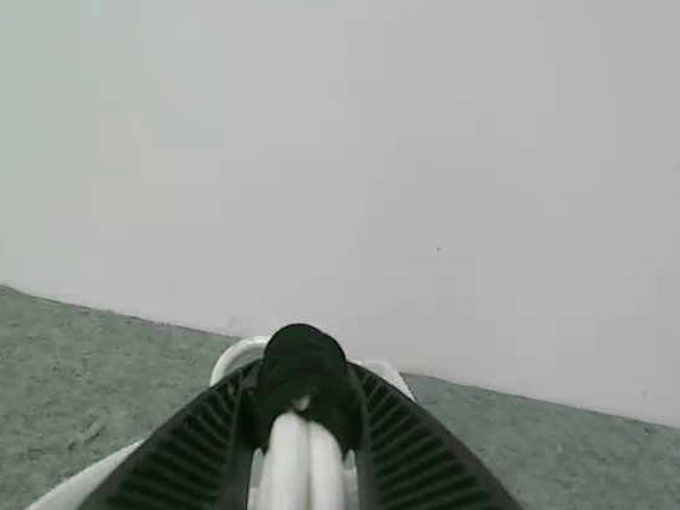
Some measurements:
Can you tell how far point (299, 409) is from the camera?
That's 4.3 in.
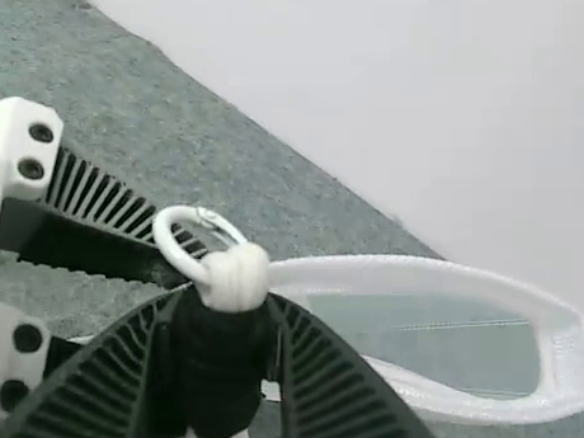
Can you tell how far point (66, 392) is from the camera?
That's 3.7 in.
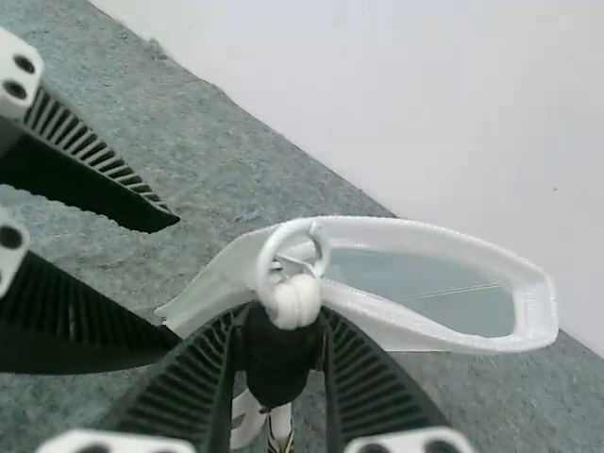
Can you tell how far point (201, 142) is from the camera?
That's 18.3 in.
